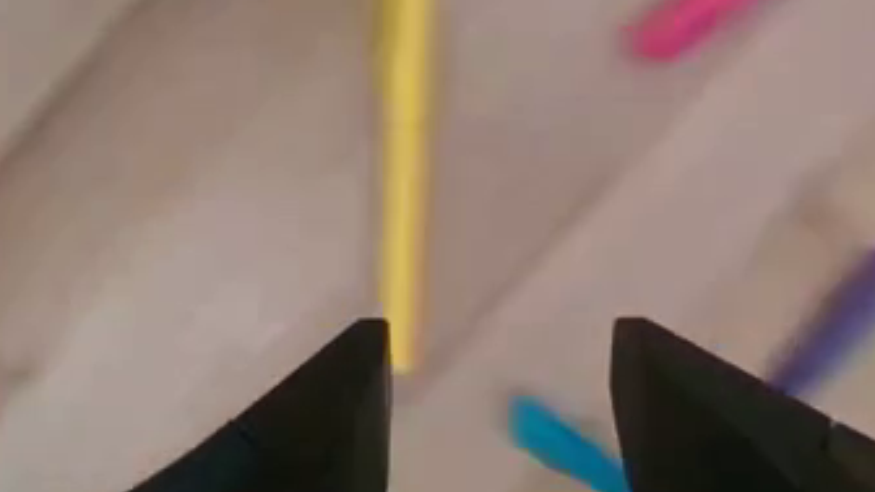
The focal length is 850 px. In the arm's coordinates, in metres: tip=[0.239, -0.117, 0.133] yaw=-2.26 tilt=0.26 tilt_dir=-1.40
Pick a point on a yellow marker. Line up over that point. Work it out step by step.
Yellow marker: at (404, 131)
Spot straight below the gripper: (384, 209)
Error right in the picture ≈ 0.006 m
Error up in the picture ≈ 0.023 m
Picture right, in the arm's axes = (cos(yaw), sin(yaw)) = (cos(-2.26), sin(-2.26)) = (-0.636, -0.772)
Picture up, in the arm's axes = (-sin(yaw), cos(yaw)) = (0.772, -0.636)
Move = error right × picture right + error up × picture up = 0.006 × (-0.636, -0.772) + 0.023 × (0.772, -0.636) = (0.014, -0.019) m
New position = tip + move = (0.239, -0.117) + (0.014, -0.019) = (0.253, -0.136) m
Distance to move = √(0.014² + (-0.019)²) = 0.024 m
Lined up before the move (within 0.02 m)? 0.024 ≥ 0.02, so no
